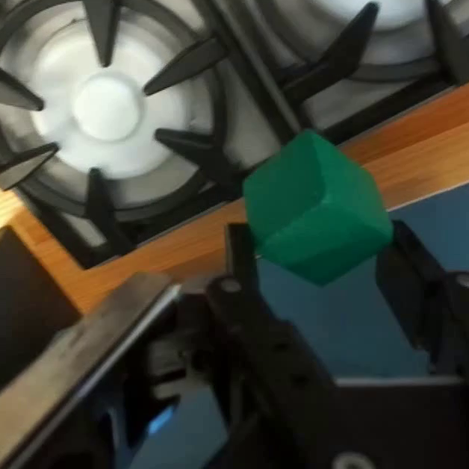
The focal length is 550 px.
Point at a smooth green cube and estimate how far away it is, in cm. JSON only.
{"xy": [319, 208], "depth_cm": 13.8}
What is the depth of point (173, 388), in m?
0.119
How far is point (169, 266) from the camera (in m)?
0.324
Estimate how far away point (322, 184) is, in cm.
14.1
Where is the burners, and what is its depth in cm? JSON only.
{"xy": [107, 107], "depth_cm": 24.9}
